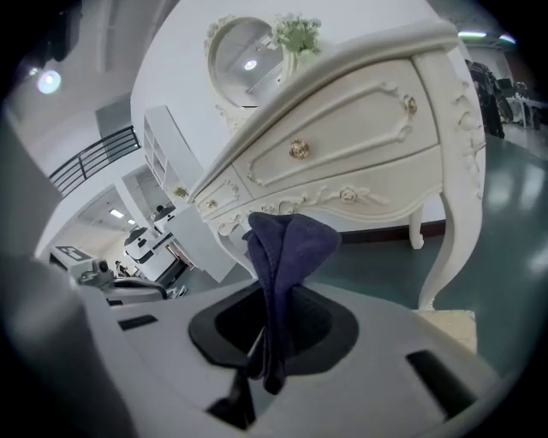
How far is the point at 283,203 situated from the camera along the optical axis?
0.998 ft

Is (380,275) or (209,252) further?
(209,252)

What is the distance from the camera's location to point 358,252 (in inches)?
27.83

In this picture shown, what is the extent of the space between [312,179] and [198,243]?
121.5 cm

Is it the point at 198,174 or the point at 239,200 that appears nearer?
the point at 239,200

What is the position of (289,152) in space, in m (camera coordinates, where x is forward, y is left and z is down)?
(0.197, -0.023, -0.101)

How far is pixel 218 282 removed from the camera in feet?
3.77

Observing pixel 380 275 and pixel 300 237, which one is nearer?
pixel 300 237

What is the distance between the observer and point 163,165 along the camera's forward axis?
1.12 metres

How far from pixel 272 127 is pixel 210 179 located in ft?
0.94

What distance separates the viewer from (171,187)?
1.53 metres

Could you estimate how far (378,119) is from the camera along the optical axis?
0.362 ft

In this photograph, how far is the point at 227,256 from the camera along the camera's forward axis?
1.25 m

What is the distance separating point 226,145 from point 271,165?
4.89 inches

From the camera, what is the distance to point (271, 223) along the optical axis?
4.41 inches

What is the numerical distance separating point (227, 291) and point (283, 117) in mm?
236

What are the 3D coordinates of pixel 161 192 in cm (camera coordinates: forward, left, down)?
(195.7, 218.6, -41.1)

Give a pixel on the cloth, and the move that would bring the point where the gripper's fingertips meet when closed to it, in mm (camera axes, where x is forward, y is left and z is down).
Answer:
(287, 249), offset (-7, -16, -25)
